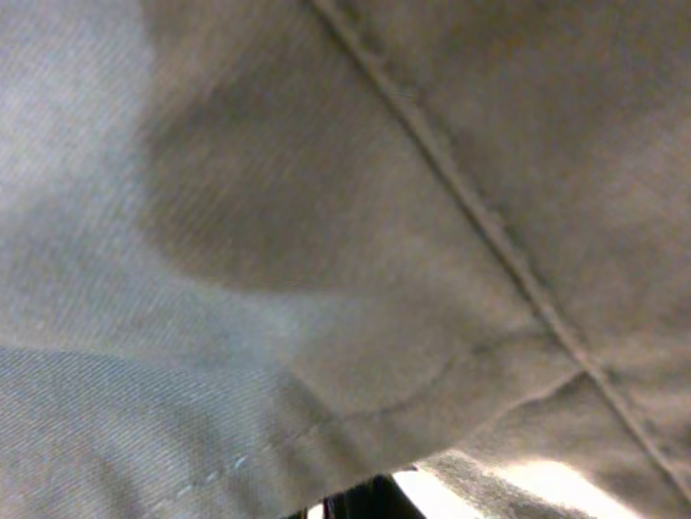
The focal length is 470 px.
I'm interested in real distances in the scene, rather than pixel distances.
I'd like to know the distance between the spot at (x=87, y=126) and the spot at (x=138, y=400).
0.047 metres.

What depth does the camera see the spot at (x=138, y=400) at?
0.079 metres.

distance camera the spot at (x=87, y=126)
0.060 metres.

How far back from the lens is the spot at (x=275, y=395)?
0.077 metres.

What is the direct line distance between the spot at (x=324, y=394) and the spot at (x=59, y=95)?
0.059 metres.

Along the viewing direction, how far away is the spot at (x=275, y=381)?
0.077 metres.

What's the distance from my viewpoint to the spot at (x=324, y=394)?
0.078 metres.

